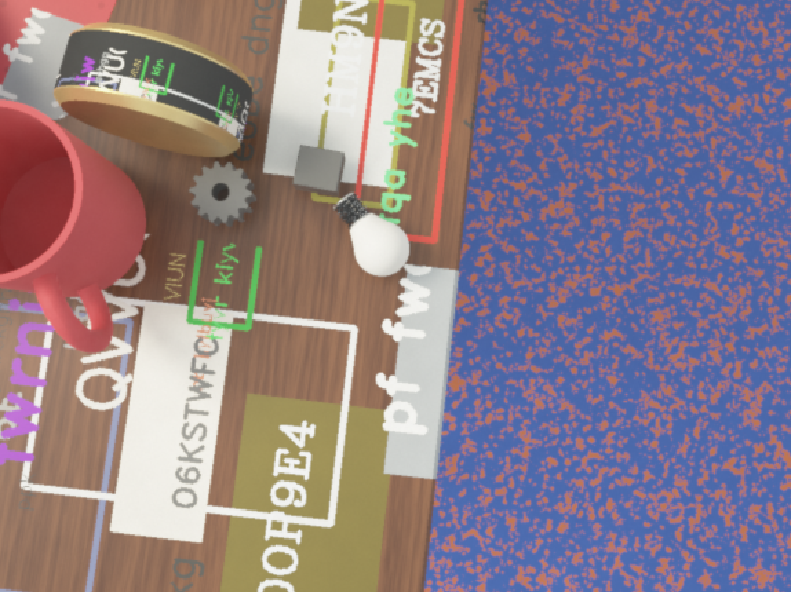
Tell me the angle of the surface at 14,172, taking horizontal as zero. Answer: ~89 degrees
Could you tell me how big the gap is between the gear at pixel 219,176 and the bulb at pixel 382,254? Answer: ~41 millimeters
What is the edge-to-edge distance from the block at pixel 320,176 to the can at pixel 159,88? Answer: ~29 millimeters
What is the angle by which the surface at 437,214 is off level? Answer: ~0 degrees
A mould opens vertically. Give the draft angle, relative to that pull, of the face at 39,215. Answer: ~90 degrees
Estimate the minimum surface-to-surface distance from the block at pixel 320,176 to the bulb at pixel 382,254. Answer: ~5 millimeters
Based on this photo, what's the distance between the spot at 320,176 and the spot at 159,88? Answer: ~94 millimeters
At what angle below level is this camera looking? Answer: ~86 degrees
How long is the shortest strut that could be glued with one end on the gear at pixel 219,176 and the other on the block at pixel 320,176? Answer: ~20 millimeters
